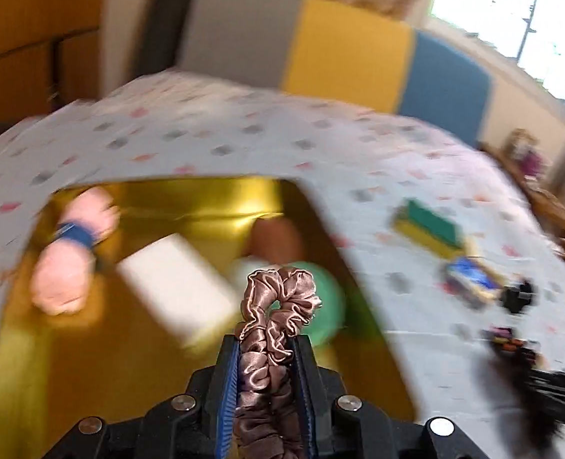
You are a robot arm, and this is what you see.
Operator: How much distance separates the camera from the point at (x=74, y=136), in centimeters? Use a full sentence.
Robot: Relative to the camera, the point at (x=74, y=136) sits at a depth of 44.9 cm.
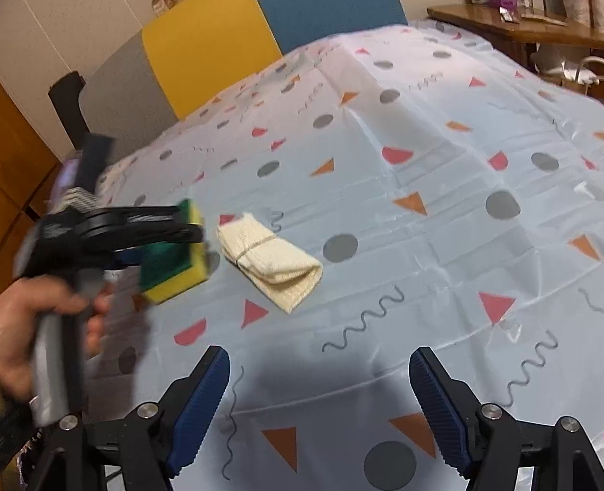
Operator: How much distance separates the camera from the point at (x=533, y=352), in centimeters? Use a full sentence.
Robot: Relative to the camera, the point at (x=533, y=352) sits at a depth of 13.3 cm.
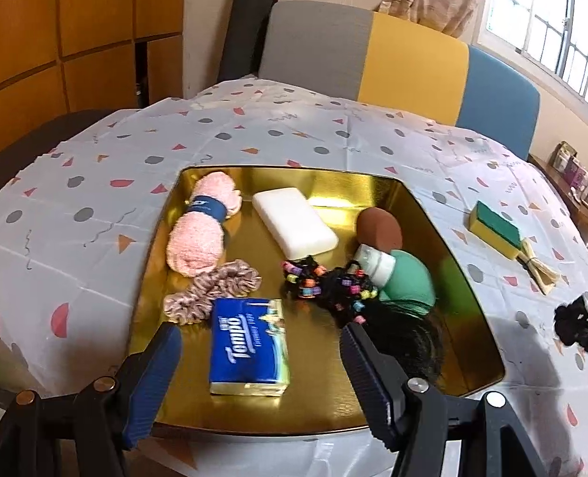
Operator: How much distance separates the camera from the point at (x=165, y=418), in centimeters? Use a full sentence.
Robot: Relative to the camera, the point at (x=165, y=418) sits at a depth of 16.2 cm.
